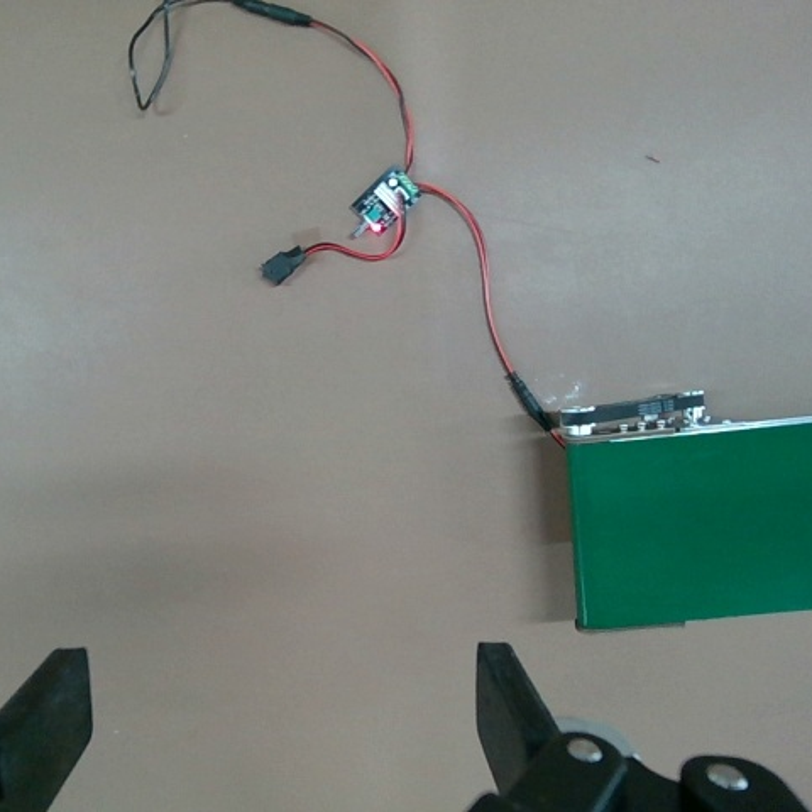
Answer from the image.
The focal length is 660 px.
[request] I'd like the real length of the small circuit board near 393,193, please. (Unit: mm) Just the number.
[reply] 61
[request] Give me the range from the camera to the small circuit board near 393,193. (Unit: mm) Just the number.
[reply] 544
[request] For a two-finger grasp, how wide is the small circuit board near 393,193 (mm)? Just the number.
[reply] 36
